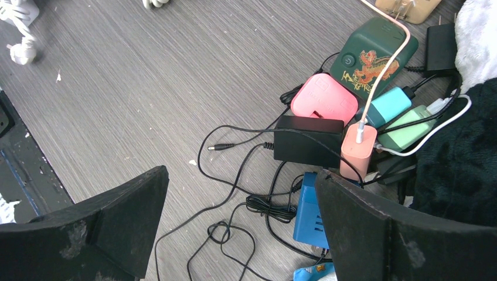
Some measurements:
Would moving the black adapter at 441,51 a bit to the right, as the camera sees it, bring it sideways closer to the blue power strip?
no

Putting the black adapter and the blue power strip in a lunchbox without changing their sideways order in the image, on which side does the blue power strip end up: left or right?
left

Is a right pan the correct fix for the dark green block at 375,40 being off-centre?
yes

